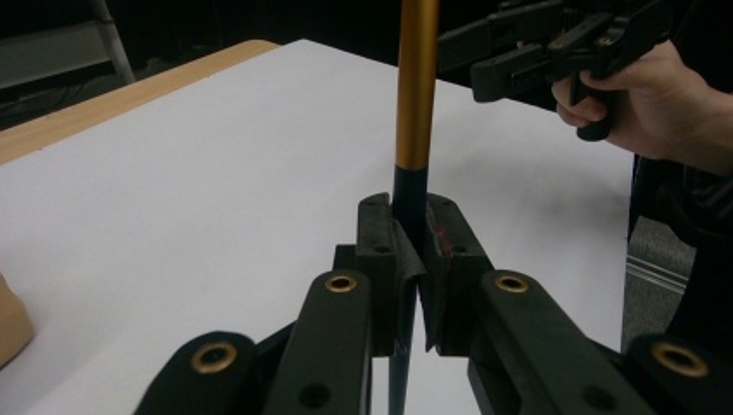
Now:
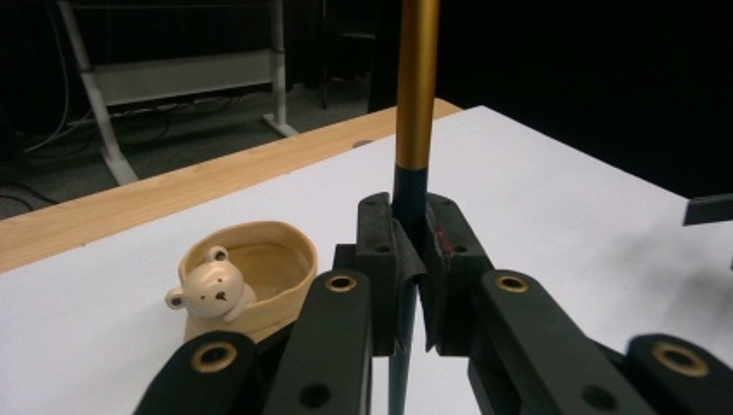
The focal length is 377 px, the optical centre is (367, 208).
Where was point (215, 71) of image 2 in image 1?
[26, 56]
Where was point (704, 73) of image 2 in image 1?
out of view
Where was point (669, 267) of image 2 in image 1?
[472, 162]
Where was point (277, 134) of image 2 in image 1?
hidden
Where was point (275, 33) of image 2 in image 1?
out of view
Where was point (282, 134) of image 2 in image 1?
hidden
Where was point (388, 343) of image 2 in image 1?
on the gripper
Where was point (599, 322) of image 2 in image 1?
hidden
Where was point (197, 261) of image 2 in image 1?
out of view
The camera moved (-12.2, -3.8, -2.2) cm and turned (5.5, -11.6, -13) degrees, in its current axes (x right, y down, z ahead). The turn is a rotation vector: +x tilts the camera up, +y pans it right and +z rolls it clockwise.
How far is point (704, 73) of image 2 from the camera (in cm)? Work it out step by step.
In image 1: out of view, so can't triangulate
Depth ≈ 67.9 cm
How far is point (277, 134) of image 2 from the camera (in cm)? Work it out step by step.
In image 1: hidden, so can't triangulate
Depth ≈ 187.9 cm
